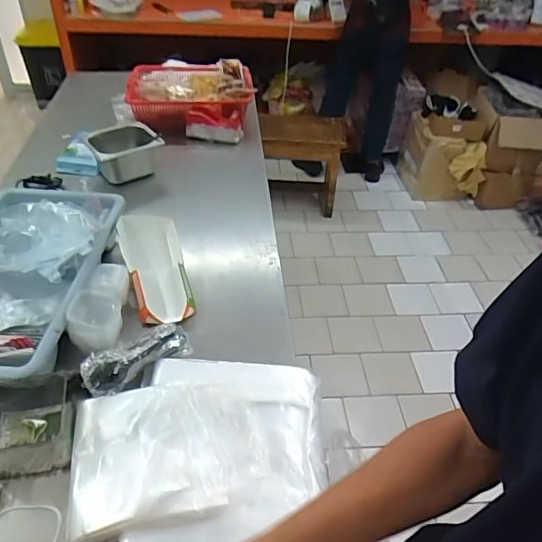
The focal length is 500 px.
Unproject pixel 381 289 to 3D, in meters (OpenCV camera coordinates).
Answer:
(0.519, 0.087, 2.329)

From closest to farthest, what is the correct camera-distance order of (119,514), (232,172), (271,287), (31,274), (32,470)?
1. (119,514)
2. (32,470)
3. (31,274)
4. (271,287)
5. (232,172)

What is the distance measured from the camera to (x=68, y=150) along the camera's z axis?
1.48m

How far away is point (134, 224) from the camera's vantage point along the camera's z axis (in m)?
1.08

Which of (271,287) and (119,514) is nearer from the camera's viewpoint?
(119,514)

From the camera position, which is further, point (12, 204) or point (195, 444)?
point (12, 204)

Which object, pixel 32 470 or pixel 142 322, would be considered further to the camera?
pixel 142 322

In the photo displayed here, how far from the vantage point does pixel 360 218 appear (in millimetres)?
2751

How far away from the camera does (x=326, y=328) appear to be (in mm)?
2130

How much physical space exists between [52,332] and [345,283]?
5.602ft

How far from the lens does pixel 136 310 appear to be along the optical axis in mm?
963

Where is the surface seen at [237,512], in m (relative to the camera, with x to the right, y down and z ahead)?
(-0.046, 0.326, 0.671)

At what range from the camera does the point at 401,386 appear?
1921mm

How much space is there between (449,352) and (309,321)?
0.59m

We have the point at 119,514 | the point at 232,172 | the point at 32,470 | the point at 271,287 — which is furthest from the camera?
the point at 232,172

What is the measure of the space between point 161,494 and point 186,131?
1150 millimetres

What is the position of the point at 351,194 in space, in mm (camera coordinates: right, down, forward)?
(473, -447, 2911)

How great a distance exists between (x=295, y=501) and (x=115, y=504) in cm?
24.4

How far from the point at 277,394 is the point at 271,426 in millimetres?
58

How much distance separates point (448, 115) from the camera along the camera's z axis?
261.5 centimetres

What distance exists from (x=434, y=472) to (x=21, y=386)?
65.5 centimetres

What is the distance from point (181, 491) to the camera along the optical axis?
663mm

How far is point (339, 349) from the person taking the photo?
6.692 feet
